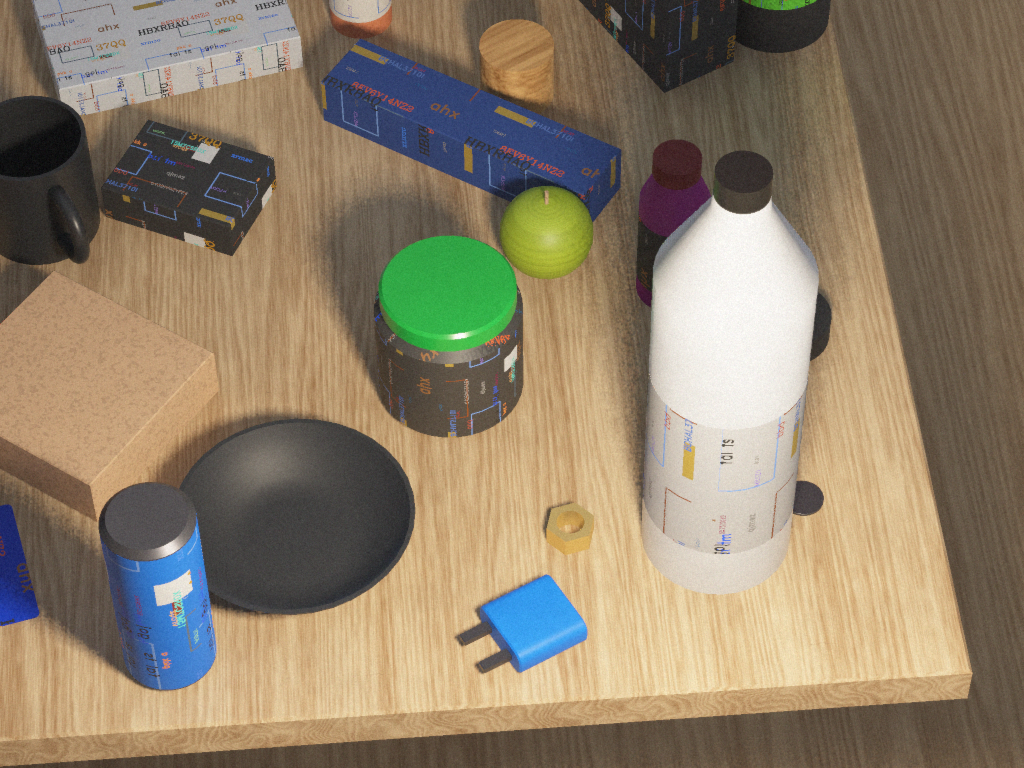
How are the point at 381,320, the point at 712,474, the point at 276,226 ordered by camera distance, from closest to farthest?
the point at 712,474, the point at 381,320, the point at 276,226

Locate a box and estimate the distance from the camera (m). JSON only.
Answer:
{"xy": [92, 392], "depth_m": 1.744}

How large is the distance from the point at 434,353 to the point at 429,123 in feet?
0.77

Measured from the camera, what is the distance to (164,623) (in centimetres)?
159.7

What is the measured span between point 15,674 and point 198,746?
0.371 feet

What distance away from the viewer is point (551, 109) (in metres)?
1.94

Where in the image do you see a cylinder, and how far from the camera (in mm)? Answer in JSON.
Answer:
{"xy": [518, 63], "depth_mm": 1909}

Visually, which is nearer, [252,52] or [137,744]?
[137,744]

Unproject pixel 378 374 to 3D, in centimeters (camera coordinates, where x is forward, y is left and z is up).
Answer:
(177.3, 8.2, 0.6)

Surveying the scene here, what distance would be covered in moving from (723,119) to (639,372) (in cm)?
22.7

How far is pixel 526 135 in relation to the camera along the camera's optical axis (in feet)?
6.16

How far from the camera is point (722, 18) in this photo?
6.335 ft

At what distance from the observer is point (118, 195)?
1.86 m

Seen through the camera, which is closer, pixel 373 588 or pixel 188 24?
pixel 373 588

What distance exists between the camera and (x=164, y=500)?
1.57 m

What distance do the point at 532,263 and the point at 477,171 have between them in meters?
0.10

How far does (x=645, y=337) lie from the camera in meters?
1.82

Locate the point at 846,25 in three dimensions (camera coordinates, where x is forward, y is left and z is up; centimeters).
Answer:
(298.5, -34.4, 36.9)

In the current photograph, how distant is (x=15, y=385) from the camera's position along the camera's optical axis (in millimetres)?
1748
